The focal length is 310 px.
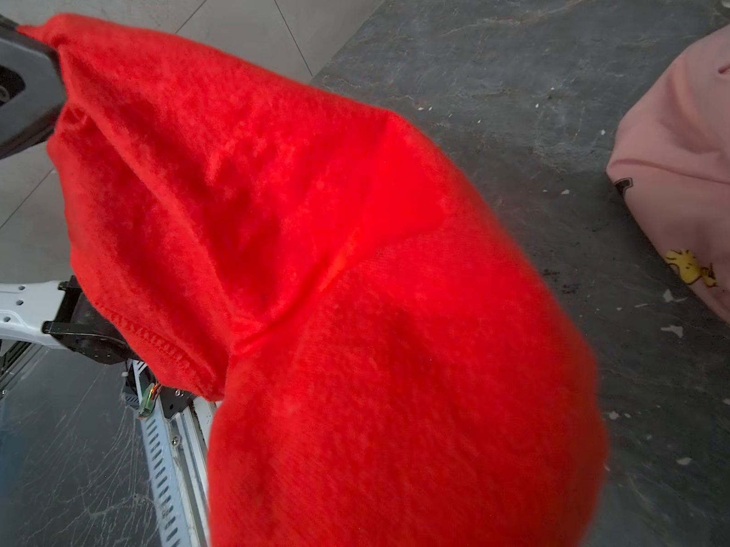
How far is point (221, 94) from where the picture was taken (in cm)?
9.9

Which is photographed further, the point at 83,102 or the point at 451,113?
the point at 451,113

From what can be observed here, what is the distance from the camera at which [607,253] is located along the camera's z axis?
284 millimetres

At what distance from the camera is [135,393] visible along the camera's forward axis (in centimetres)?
41.6

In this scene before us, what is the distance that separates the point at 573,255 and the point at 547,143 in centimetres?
12.4

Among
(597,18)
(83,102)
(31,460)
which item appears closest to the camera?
(83,102)

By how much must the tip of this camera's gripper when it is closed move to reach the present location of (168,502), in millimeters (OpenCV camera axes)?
(-215, 199, 235)

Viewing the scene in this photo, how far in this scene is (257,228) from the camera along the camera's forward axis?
4.24 inches

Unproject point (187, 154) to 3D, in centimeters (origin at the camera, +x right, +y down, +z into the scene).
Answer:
(-6.3, -3.9, 10.1)

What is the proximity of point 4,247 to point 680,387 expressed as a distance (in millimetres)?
911

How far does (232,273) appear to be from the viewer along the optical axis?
104 mm

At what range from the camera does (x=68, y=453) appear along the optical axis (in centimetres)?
41.9

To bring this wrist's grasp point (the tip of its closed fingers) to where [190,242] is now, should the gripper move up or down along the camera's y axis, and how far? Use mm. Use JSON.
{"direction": "up", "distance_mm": 61}

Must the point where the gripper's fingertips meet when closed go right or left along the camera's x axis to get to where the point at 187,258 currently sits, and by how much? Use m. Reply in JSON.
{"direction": "left", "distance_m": 0.055}

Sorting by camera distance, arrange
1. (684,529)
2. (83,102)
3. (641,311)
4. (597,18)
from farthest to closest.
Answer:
1. (597,18)
2. (641,311)
3. (684,529)
4. (83,102)

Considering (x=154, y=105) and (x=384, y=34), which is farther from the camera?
(x=384, y=34)

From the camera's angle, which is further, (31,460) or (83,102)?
(31,460)

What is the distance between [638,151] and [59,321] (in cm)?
57.5

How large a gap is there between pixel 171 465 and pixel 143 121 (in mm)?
398

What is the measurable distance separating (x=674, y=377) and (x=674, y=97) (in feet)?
0.65

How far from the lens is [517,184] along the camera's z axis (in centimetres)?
33.8

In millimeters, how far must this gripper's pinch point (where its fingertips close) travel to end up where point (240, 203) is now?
82

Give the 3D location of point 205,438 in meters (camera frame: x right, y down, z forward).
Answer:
(-0.192, 0.185, 0.345)

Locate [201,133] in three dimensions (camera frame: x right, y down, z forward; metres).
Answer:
(-0.058, -0.046, 0.100)

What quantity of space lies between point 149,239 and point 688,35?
1.627ft

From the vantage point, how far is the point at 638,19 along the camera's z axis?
36.6 centimetres

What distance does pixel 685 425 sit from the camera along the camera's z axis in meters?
0.23
